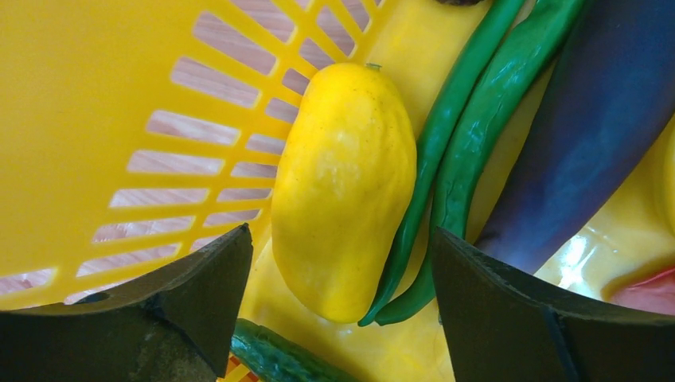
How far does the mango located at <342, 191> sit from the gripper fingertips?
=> 0.8 in
